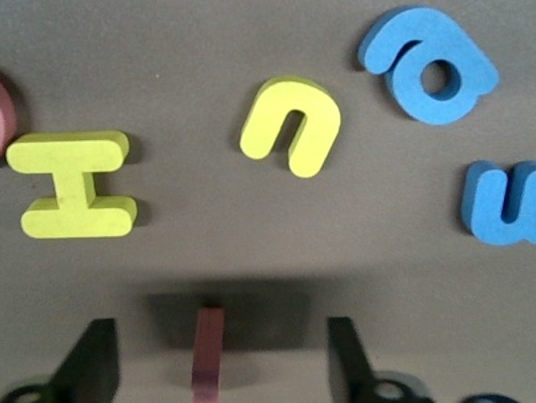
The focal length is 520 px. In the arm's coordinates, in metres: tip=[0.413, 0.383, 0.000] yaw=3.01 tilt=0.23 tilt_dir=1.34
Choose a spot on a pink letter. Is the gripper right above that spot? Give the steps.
Pink letter: pixel (206, 364)
Spot straight below the gripper: (222, 336)
Gap right in the image ≈ -0.004 m
Gap up in the image ≈ 0.000 m
Image right, in the arm's axes = (cos(yaw), sin(yaw)) = (cos(3.01), sin(3.01)) = (-0.991, 0.131)
Image up, in the arm's axes = (-sin(yaw), cos(yaw)) = (-0.131, -0.991)
Move = gap right × image right + gap up × image up = -0.004 × (-0.991, 0.131) + 0.000 × (-0.131, -0.991) = (0.004, -0.001) m
Target = tip + move = (0.413, 0.383) + (0.004, -0.001) = (0.417, 0.382) m
Distance to move = √(0.004² + (-0.001)²) = 0.004 m
Lined up (within 0.02 m)? 0.004 < 0.02, so yes
